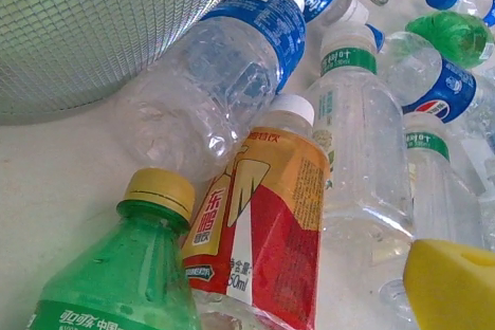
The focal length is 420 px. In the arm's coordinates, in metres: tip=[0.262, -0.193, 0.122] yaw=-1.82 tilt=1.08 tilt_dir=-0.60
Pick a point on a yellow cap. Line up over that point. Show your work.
Yellow cap: at (159, 191)
Going straight down, the gripper lands at: (99, 290)
Error right in the picture ≈ 0.023 m
Error up in the picture ≈ 0.039 m
Picture right, in the arm's axes = (cos(yaw), sin(yaw)) = (cos(-1.82), sin(-1.82)) = (-0.247, -0.969)
Picture up, in the arm's axes = (-sin(yaw), cos(yaw)) = (0.969, -0.247)
Move = error right * picture right + error up * picture up = 0.023 * (-0.247, -0.969) + 0.039 * (0.969, -0.247) = (0.032, -0.032) m
New position = tip + move = (0.262, -0.193) + (0.032, -0.032) = (0.294, -0.225) m
Length of the move = sqrt(0.032^2 + (-0.032)^2) = 0.045 m
Lined up before moving (within 0.02 m)? 0.045 >= 0.02, so no
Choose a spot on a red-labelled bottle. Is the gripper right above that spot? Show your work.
Red-labelled bottle: at (256, 226)
Going straight down, the gripper lands at: (99, 290)
Error right in the picture ≈ 0.060 m
Error up in the picture ≈ 0.027 m
Picture right, in the arm's axes = (cos(yaw), sin(yaw)) = (cos(-1.82), sin(-1.82)) = (-0.247, -0.969)
Picture up, in the arm's axes = (-sin(yaw), cos(yaw)) = (0.969, -0.247)
Move = error right * picture right + error up * picture up = 0.060 * (-0.247, -0.969) + 0.027 * (0.969, -0.247) = (0.011, -0.065) m
New position = tip + move = (0.262, -0.193) + (0.011, -0.065) = (0.273, -0.258) m
Length of the move = sqrt(0.011^2 + (-0.065)^2) = 0.066 m
Lined up (within 0.02 m)? 0.066 >= 0.02, so no
